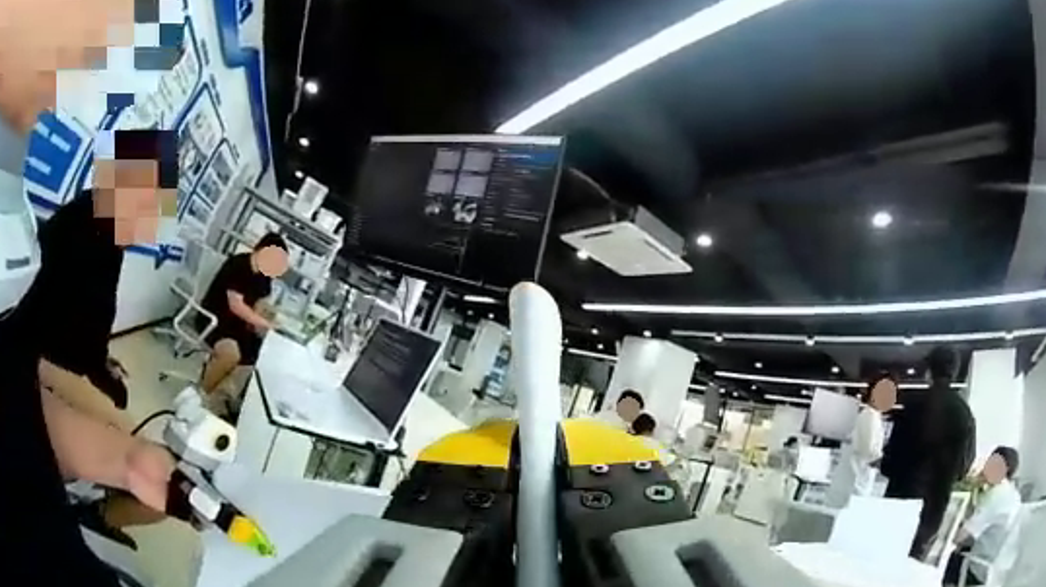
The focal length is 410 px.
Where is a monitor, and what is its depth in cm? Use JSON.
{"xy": [450, 207], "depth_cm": 92.2}
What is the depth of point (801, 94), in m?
1.95
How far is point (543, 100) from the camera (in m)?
2.32
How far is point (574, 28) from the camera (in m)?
2.22
